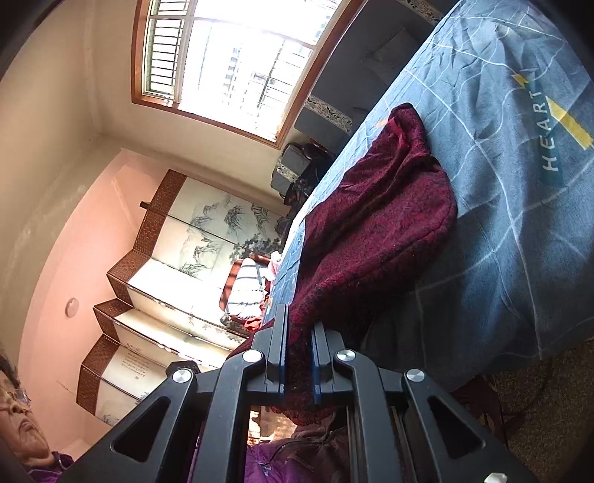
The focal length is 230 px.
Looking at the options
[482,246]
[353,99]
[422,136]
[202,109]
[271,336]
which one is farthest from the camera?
[202,109]

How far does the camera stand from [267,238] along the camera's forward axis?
96.38 inches

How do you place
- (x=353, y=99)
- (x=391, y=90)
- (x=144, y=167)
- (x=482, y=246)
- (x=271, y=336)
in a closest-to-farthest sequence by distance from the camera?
(x=271, y=336), (x=482, y=246), (x=391, y=90), (x=353, y=99), (x=144, y=167)

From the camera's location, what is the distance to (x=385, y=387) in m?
0.065

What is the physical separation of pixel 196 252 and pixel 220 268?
12.24 inches

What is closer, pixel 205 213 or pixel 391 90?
pixel 391 90

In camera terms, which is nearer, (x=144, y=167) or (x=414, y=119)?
(x=414, y=119)

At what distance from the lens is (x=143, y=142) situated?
2084 mm

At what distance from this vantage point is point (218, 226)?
7.602ft

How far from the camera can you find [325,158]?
65.07 inches

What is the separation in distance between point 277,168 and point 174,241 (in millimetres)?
1295

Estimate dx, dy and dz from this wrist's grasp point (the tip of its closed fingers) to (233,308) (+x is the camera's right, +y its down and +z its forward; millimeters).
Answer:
(-527, 420, 1708)

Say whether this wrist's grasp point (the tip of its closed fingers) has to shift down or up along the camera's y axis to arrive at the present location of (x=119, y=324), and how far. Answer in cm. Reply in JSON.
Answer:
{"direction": "down", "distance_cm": 61.5}

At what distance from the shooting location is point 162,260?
2140mm

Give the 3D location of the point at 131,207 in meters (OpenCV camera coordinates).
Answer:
(-1.883, -0.526, 2.098)

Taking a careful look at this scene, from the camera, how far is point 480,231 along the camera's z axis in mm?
148

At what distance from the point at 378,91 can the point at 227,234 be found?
75.72 inches

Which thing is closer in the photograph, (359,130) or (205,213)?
(359,130)

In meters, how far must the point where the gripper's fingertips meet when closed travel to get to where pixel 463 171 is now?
0.227

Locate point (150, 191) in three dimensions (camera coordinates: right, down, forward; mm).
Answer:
(-1665, -706, 2169)

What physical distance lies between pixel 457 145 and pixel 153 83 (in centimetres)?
276.1

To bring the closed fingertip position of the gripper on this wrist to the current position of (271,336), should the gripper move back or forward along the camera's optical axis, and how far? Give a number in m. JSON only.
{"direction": "back", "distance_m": 0.035}

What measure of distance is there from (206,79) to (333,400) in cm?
236.6

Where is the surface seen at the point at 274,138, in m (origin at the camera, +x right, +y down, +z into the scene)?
(-0.201, -1.046, 1.908)

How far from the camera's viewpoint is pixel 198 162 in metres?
2.297

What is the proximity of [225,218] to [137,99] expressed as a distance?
5.587 feet

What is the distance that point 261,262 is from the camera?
1.988 metres
